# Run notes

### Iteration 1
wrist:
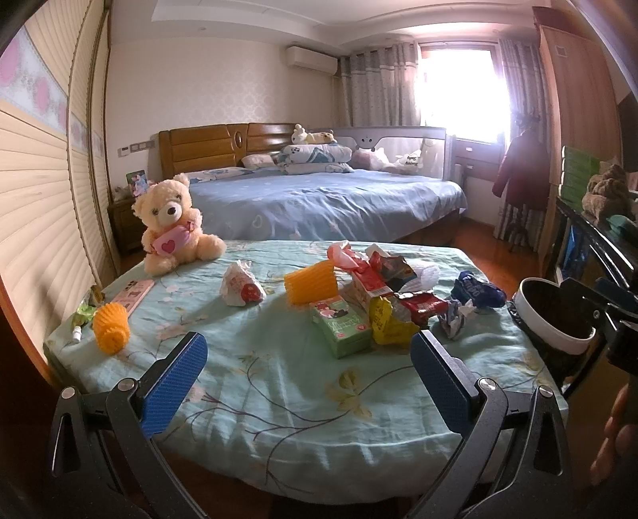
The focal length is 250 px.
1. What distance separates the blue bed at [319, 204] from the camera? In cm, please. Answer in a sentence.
The estimated depth of the blue bed at [319, 204] from the camera is 80.2 cm.
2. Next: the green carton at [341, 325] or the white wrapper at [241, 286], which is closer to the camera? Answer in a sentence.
The green carton at [341, 325] and the white wrapper at [241, 286] differ in depth, and the closer of them is the green carton.

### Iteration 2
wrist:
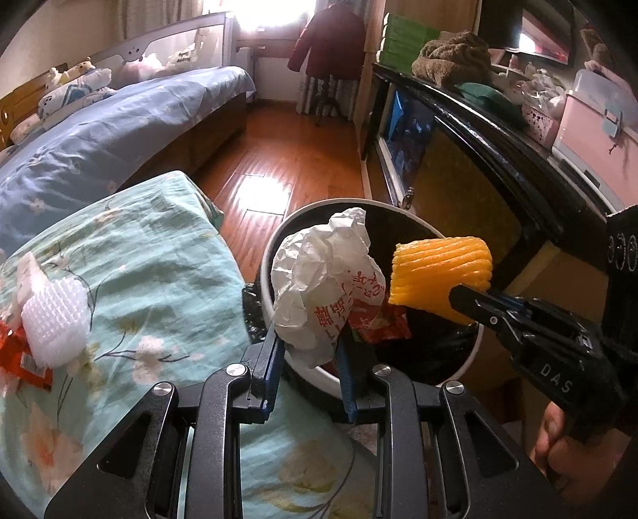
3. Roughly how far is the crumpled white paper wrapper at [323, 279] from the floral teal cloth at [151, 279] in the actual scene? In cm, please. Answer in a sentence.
The 3D distance between the crumpled white paper wrapper at [323, 279] and the floral teal cloth at [151, 279] comes to 19.0 cm.
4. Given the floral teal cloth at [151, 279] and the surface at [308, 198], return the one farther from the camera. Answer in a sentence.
Ranking the floral teal cloth at [151, 279] and the surface at [308, 198] by depth, the farther comes out as the surface at [308, 198].

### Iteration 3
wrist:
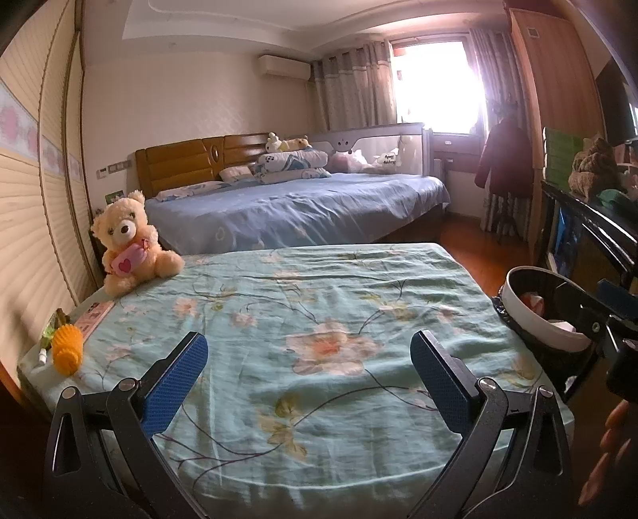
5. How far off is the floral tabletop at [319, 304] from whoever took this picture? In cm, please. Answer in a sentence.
The camera sees the floral tabletop at [319, 304] at a depth of 36.5 cm.
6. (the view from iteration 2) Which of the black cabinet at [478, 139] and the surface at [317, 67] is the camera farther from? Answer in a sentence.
Checking the black cabinet at [478, 139] against the surface at [317, 67], the farther from the camera turns out to be the surface at [317, 67].
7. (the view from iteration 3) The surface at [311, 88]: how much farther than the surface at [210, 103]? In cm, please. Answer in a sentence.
The depth of the surface at [311, 88] exceeds that of the surface at [210, 103] by 79.5 cm.
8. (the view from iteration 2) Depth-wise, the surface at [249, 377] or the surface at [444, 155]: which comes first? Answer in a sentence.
Of the surface at [249, 377] and the surface at [444, 155], the lower depth value goes to the surface at [249, 377].
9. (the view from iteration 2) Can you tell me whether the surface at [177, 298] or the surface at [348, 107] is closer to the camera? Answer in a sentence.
Of the surface at [177, 298] and the surface at [348, 107], the camera is closer to the surface at [177, 298].
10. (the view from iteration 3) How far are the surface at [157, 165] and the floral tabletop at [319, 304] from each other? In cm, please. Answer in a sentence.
The estimated distance from the floral tabletop at [319, 304] to the surface at [157, 165] is 250.0 cm.
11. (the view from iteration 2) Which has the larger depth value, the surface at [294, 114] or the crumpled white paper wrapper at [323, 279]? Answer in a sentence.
Between the surface at [294, 114] and the crumpled white paper wrapper at [323, 279], the one lying at greater depth is the surface at [294, 114].
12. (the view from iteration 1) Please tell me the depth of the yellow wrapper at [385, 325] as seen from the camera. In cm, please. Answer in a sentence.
The estimated depth of the yellow wrapper at [385, 325] from the camera is 26.4 cm.
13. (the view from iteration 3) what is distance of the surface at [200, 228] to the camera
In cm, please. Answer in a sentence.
Relative to the camera, the surface at [200, 228] sits at a depth of 72.9 cm.
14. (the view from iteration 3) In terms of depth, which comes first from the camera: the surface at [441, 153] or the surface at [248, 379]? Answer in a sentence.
Of the two, the surface at [441, 153] and the surface at [248, 379], the one nearest the camera is the surface at [248, 379].
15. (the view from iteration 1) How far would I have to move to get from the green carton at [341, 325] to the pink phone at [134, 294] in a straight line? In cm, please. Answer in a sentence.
The pink phone at [134, 294] lies at a distance from the green carton at [341, 325] of about 40.4 cm.
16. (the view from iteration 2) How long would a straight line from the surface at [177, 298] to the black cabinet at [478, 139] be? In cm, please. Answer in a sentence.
From the surface at [177, 298] to the black cabinet at [478, 139] it is 41.6 cm.
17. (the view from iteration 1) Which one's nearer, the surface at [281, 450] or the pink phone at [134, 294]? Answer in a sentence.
Of the surface at [281, 450] and the pink phone at [134, 294], the camera is closer to the surface at [281, 450].
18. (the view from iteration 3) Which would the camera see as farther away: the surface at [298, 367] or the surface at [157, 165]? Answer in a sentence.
Of the two, the surface at [298, 367] and the surface at [157, 165], the farther is the surface at [157, 165].
